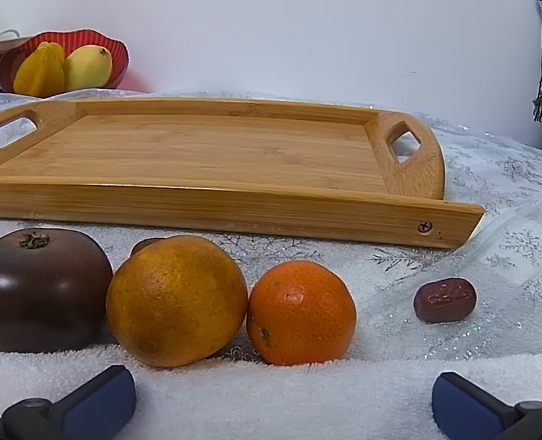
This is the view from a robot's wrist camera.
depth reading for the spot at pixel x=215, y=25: 75.2 cm
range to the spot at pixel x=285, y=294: 15.9 cm
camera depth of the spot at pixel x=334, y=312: 15.6 cm
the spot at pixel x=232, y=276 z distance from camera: 16.1 cm
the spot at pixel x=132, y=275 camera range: 15.2 cm
